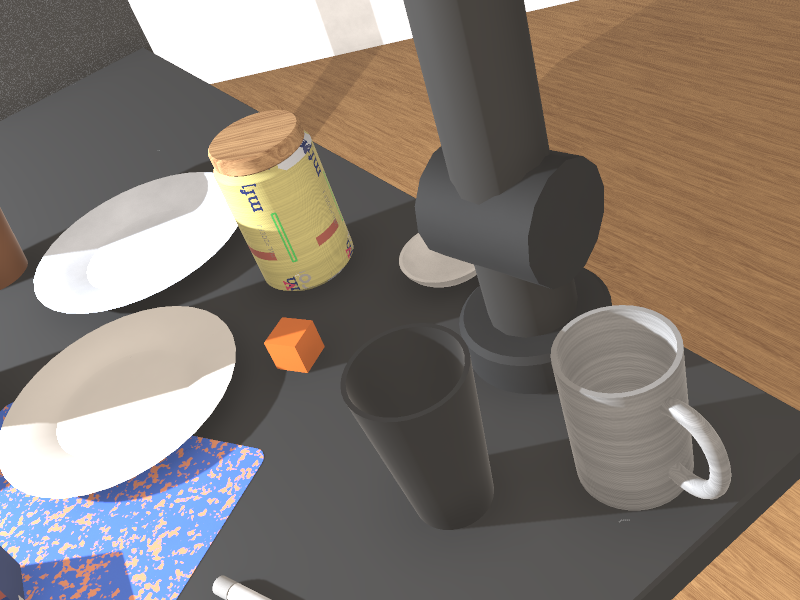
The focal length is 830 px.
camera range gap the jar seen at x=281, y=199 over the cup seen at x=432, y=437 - 22.3cm.
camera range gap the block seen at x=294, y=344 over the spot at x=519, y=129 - 16.4cm.
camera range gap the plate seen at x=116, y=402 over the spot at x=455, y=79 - 23.0cm.
